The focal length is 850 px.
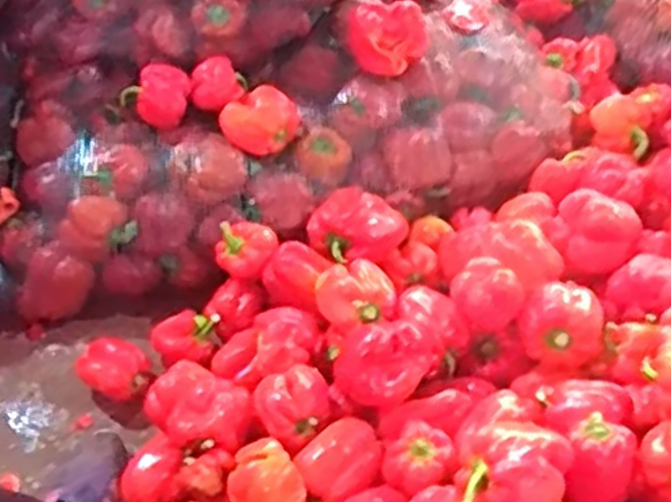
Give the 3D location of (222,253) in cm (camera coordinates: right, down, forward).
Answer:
(-14.0, 0.3, 104.7)

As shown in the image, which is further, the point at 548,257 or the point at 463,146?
the point at 463,146

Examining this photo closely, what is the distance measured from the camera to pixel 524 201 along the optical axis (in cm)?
113.6

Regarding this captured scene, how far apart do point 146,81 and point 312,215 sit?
11.07 inches

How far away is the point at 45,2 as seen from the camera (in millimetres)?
1145

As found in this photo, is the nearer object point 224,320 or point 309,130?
point 224,320

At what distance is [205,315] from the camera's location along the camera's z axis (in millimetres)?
1039

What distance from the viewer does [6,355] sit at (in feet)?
3.65

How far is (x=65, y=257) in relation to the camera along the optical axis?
1066mm

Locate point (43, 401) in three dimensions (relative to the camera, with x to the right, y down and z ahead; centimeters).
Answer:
(-35.7, 18.4, 102.2)

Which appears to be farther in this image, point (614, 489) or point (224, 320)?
point (224, 320)

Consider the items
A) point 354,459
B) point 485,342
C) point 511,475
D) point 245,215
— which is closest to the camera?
point 511,475

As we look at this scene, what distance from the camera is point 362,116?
1.15 meters

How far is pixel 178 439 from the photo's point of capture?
882mm

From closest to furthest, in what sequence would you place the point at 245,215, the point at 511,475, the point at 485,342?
the point at 511,475
the point at 485,342
the point at 245,215

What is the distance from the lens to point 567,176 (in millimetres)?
1158

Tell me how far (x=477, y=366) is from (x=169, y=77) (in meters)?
0.54

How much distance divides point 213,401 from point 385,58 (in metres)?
0.53

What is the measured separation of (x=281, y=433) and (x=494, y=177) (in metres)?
0.49

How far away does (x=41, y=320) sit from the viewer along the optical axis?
1.08 meters

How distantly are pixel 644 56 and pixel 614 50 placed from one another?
1.78 inches

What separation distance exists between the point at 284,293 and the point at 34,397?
334 millimetres

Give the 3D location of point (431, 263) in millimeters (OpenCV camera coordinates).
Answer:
(123, 17, 1111)
